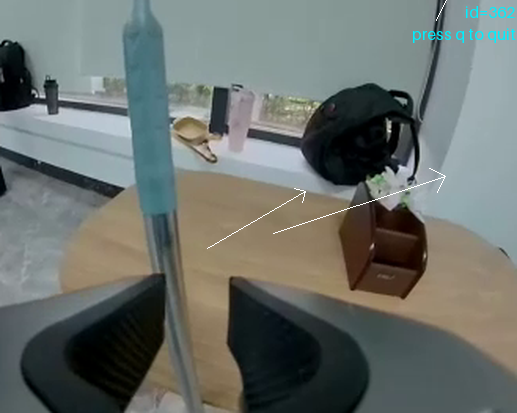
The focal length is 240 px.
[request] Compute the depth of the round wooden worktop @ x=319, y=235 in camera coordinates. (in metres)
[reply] roughly 0.481 meters
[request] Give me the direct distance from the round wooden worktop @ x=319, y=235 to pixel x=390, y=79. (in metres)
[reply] roughly 0.821 meters
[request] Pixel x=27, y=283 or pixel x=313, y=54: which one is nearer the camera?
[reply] pixel x=27, y=283
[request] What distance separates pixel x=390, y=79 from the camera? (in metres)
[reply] roughly 0.881 meters
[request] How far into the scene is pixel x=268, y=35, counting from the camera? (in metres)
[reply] roughly 0.824 meters
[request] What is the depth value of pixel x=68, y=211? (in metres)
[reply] roughly 0.944 meters
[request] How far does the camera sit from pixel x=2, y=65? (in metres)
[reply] roughly 0.774 meters
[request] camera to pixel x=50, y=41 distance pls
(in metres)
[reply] roughly 0.838 meters
